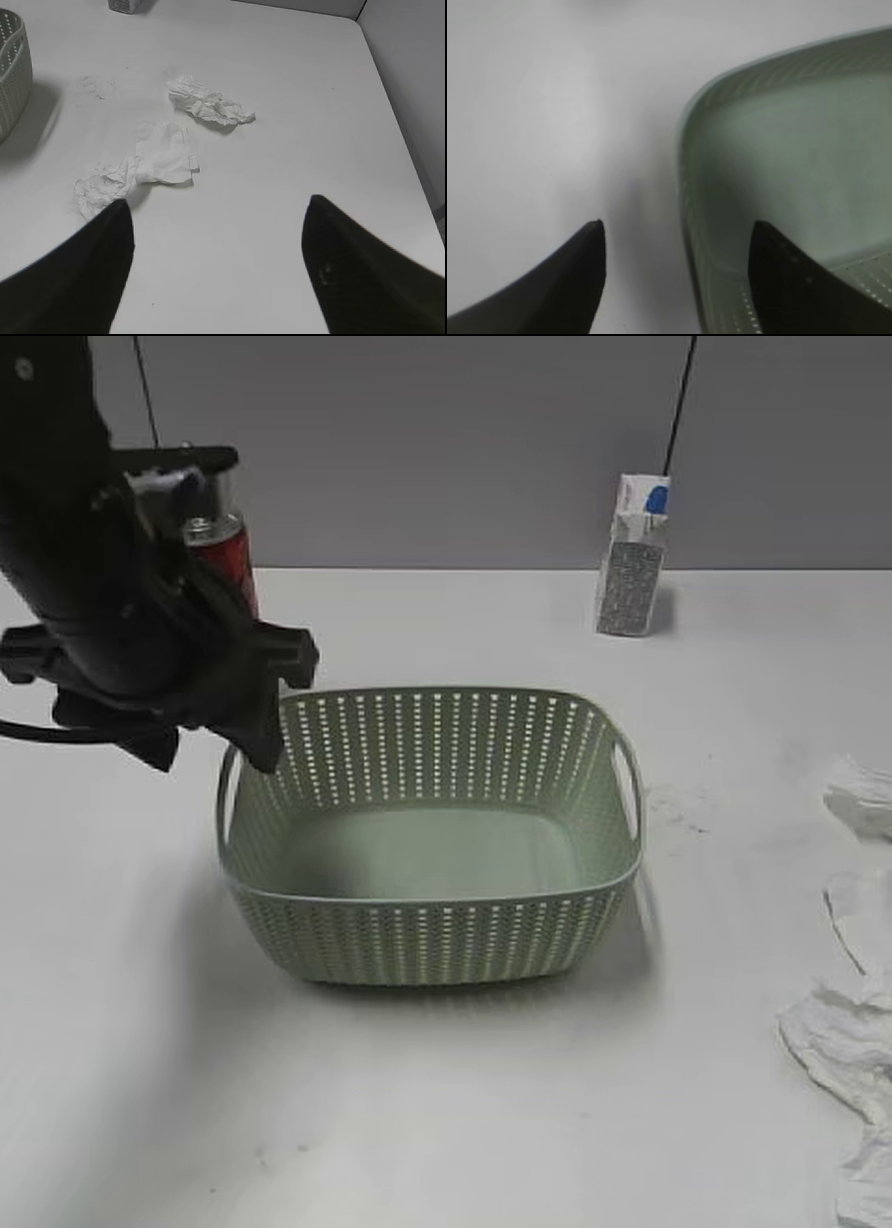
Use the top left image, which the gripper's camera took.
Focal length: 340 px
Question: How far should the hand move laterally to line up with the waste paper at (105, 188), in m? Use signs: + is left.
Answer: 0.111

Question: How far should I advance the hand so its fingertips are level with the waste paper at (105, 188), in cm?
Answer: 19.9

